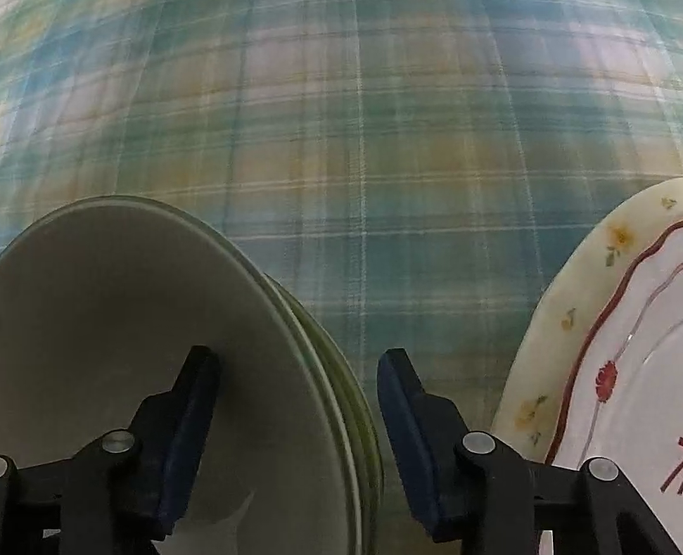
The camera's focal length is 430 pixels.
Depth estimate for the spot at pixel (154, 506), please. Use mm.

Maybe 63 millimeters.

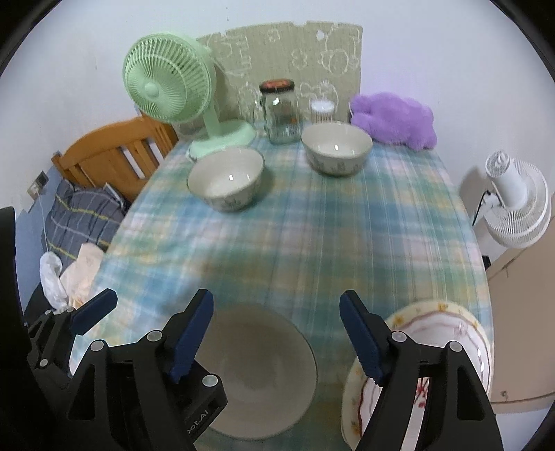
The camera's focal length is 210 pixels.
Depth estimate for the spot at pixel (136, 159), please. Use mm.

Maybe 665 millimeters.

